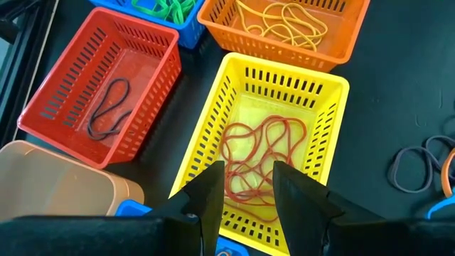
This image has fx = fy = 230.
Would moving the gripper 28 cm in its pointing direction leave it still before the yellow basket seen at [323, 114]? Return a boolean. False
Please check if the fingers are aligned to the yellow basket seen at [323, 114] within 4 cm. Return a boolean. False
